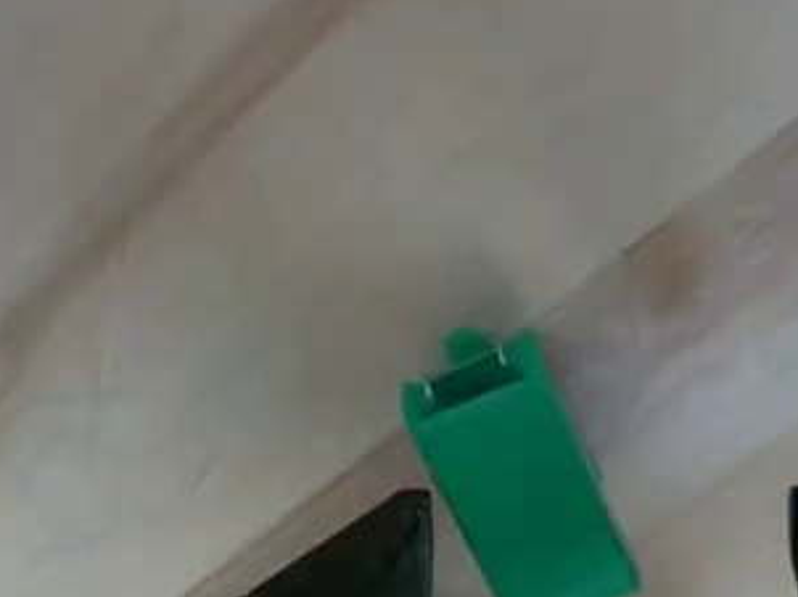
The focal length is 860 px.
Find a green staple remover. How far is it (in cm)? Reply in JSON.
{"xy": [521, 490], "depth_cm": 10.7}
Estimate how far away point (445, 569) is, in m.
0.136
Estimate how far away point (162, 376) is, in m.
0.105
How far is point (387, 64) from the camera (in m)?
0.085
